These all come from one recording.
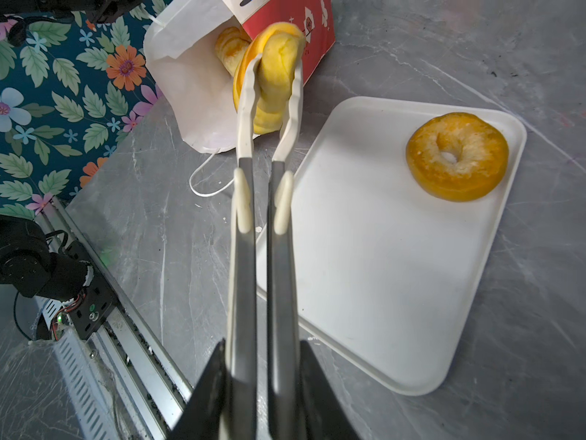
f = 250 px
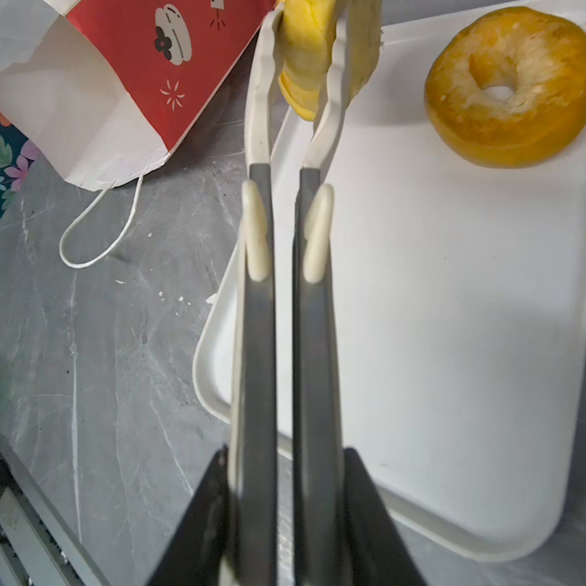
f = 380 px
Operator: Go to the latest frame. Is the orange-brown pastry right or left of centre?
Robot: Right.
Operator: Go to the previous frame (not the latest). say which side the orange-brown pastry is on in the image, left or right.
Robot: Right.
